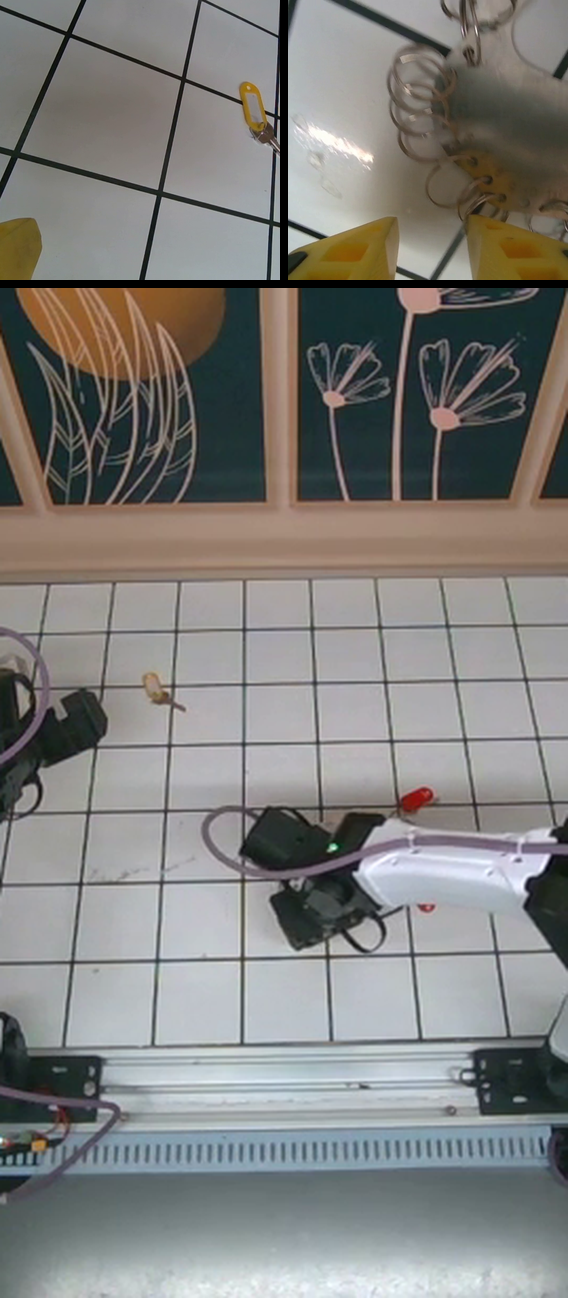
[request] what's the forward distance to the yellow-tagged key at pixel x=256, y=113 from the fingertips along the approach axis
Roughly is fine.
[reply] Estimated 7 inches.
[request] My fingers vs the yellow-tagged key at pixel x=256, y=113: how far apart, left to right? Roughly is fine.
[reply] From here, 3 inches to the right.
